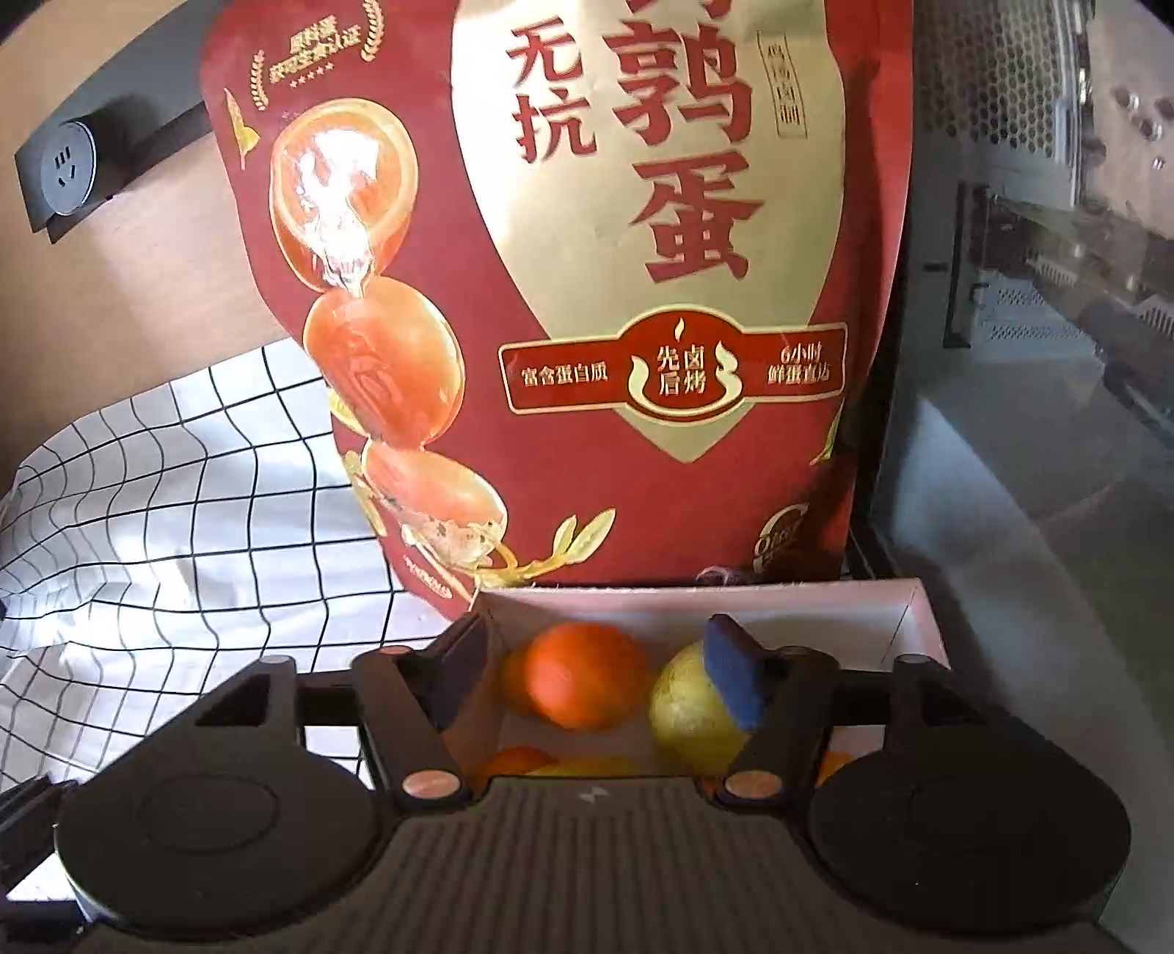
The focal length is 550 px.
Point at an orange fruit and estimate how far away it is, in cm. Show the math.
Pixel: (584, 676)
Endpoints: (525, 675), (648, 675)
Apparent size = 648 − 525 = 123 px
Real size ≈ 5.1 cm
Depth = focal length × real size ÷ apparent size = 550 × 5.1 ÷ 123 = 22.8 cm
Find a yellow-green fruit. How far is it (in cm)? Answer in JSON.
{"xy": [687, 716], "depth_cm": 18.8}
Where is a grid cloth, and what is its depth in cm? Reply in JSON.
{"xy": [184, 500], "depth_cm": 30.8}
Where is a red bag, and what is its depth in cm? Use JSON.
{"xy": [558, 294], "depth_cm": 16.3}
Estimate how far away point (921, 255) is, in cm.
18.9
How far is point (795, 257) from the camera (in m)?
0.148
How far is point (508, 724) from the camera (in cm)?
23.4
